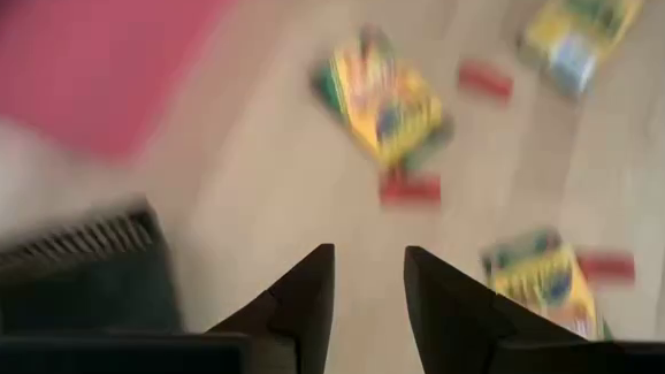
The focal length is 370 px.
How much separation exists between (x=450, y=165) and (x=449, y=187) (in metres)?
0.020

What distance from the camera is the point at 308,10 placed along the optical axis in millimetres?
355

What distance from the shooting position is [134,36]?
0.336 metres

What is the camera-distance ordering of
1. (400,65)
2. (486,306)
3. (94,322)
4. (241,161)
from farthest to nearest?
1. (400,65)
2. (241,161)
3. (94,322)
4. (486,306)

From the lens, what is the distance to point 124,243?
25.0 centimetres

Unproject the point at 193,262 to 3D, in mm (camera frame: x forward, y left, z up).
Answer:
(288, 108, -59)

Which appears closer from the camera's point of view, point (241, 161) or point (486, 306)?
point (486, 306)

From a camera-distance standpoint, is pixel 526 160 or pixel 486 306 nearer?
pixel 486 306

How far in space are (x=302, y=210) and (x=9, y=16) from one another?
31.2cm

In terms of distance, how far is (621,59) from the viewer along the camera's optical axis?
1.193 feet

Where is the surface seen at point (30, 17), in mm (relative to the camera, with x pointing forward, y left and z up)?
(332, 269, 151)

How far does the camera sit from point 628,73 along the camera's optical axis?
1.181 feet

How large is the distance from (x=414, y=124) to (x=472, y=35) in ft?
0.377

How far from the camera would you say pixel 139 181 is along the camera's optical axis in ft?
0.992

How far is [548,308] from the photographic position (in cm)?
28.7

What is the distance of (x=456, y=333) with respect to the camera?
7.0 centimetres

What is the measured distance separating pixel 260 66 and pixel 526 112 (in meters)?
0.246

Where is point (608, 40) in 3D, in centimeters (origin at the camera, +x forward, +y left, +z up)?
(36.4, -27.0, 14.3)

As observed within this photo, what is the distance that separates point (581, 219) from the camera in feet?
1.042

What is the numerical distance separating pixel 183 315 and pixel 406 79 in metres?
0.272

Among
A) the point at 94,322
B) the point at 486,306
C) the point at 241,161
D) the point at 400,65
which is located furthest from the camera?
the point at 400,65

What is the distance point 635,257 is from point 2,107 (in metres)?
0.548

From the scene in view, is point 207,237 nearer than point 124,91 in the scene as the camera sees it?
Yes
